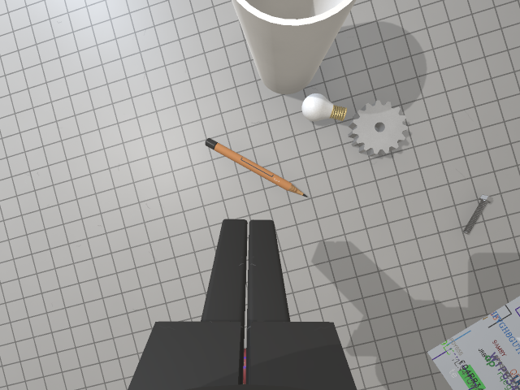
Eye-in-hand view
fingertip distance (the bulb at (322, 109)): 0.13 m
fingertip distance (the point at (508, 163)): 0.24 m
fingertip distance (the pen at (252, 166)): 0.10 m
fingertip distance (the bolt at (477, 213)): 0.21 m
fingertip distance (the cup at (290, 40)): 0.11 m
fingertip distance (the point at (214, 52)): 0.19 m
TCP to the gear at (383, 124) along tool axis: 0.10 m
